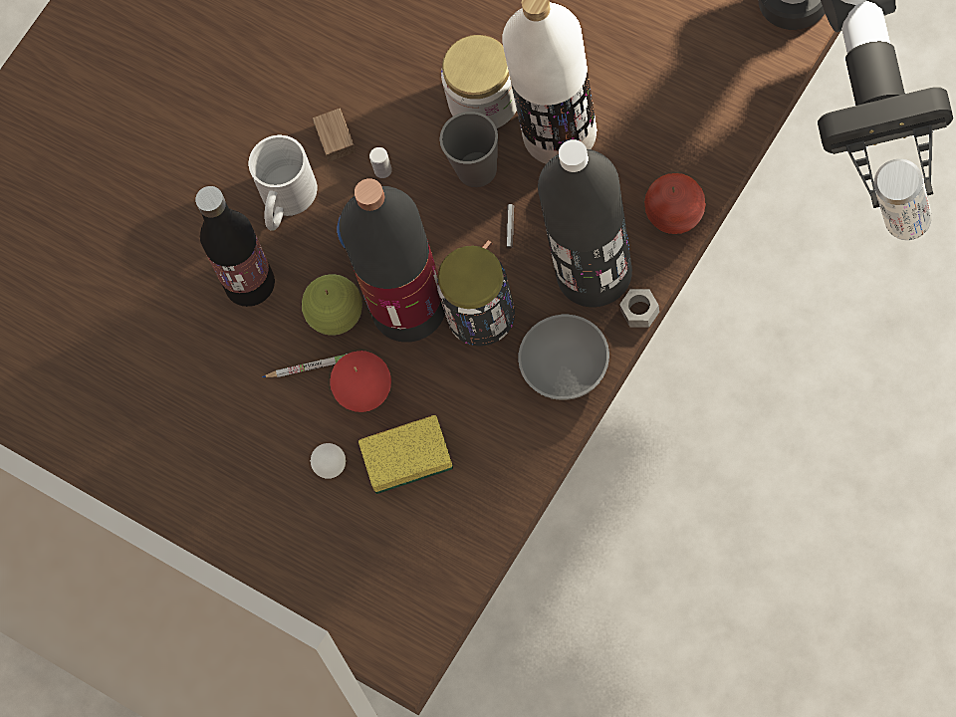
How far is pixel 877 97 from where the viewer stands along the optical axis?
2977mm

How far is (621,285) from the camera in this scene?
305.3cm

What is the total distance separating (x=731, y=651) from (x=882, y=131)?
3.596 feet

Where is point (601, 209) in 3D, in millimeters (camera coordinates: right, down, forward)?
(132, -159, 2856)

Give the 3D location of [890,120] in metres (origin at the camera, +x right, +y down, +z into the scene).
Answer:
(0.457, -0.263, 2.966)

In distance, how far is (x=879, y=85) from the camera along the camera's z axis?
298.0 centimetres

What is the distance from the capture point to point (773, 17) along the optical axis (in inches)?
124.54

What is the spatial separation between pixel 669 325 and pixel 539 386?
1.044 m

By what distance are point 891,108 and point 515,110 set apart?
0.460 metres

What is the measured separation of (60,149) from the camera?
10.594 feet

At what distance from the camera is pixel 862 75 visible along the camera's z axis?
9.812 feet

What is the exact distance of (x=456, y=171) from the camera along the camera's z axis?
3117mm

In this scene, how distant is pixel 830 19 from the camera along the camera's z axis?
3059 millimetres

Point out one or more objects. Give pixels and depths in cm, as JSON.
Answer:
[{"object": "sponge", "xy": [405, 454], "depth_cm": 300.3}, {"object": "bottle", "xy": [233, 250], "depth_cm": 298.9}]

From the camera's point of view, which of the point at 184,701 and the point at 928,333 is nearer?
the point at 184,701

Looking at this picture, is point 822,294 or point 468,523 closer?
point 468,523

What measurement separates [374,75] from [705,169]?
1.374 ft

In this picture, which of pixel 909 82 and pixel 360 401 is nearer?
pixel 360 401
